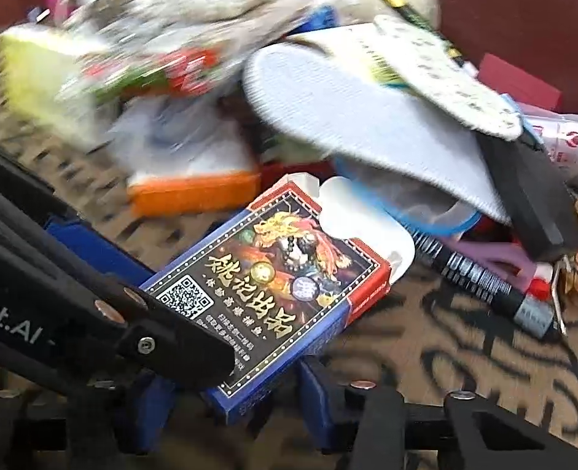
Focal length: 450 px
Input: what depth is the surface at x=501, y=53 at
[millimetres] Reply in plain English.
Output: The surface at x=501, y=53 is at a depth of 383 millimetres.
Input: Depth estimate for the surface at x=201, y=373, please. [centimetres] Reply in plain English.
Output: The z-distance from the camera to the surface at x=201, y=373 is 12.7 centimetres.
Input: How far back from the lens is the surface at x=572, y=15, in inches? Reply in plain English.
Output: The range from the camera to the surface at x=572, y=15 is 12.9 inches.
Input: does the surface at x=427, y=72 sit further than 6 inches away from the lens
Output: yes
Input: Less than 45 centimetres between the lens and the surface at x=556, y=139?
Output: yes
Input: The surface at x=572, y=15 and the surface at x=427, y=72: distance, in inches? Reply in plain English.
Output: The distance separating the surface at x=572, y=15 and the surface at x=427, y=72 is roughly 8.7 inches.
